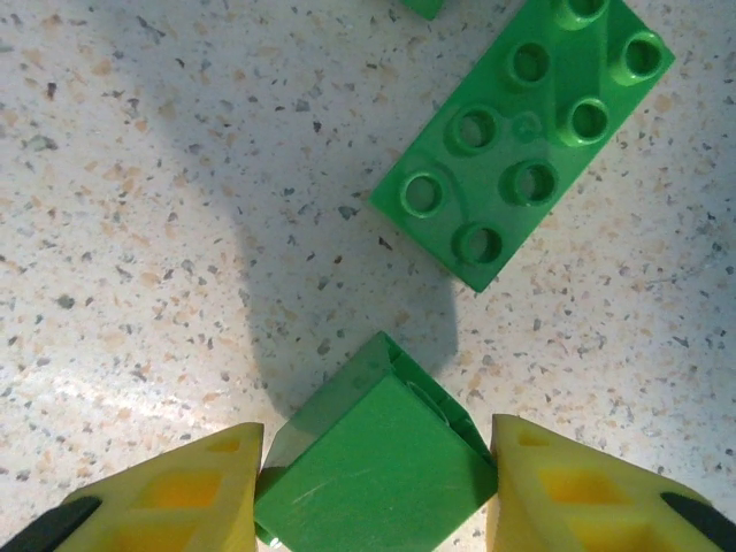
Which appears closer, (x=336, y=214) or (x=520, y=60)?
(x=520, y=60)

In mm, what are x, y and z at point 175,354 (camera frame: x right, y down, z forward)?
(-48, 18, 111)

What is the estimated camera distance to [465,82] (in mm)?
89

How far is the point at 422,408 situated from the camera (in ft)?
0.27

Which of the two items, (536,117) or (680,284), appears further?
(680,284)

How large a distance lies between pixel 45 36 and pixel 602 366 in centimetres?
15.7

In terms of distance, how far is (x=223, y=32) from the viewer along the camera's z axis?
102 mm

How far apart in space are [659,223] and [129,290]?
0.443ft

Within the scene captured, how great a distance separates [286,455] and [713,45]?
0.460 ft

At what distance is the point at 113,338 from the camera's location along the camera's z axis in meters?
0.11

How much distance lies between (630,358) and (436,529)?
73mm

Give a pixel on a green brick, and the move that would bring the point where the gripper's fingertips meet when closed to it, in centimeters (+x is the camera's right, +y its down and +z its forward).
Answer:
(374, 466), offset (-0.1, 0.0, -1.0)

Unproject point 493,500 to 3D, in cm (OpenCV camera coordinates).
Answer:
(2.6, 4.6, 9.3)

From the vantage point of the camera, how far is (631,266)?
0.12 metres

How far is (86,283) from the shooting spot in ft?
0.35

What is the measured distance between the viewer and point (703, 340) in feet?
0.40

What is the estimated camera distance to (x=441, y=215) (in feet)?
0.30
